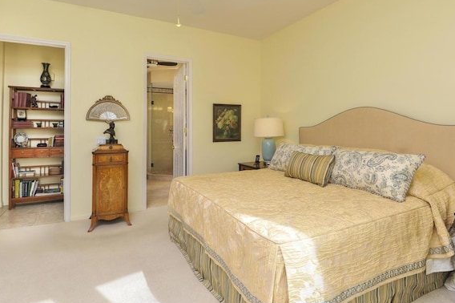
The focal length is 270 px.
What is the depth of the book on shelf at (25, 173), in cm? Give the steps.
Opposite edges: (18, 173), (35, 173)
Physical span ≈ 27.9 cm
Span in pixels = 35 - 18 = 17 px
Distance from the camera = focal length × physical span / span in pixels = 270 × 27.9 / 17 = 443.1 cm
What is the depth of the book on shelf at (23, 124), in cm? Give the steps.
Opposite edges: (11, 124), (33, 124)
Physical span ≈ 33.6 cm
Span in pixels = 33 - 11 = 22 px
Distance from the camera = focal length × physical span / span in pixels = 270 × 33.6 / 22 = 412.4 cm
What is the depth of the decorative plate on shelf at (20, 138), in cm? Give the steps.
Opposite edges: (12, 139), (28, 139)
Physical span ≈ 24.6 cm
Span in pixels = 28 - 12 = 16 px
Distance from the camera = focal length × physical span / span in pixels = 270 × 24.6 / 16 = 415.1 cm
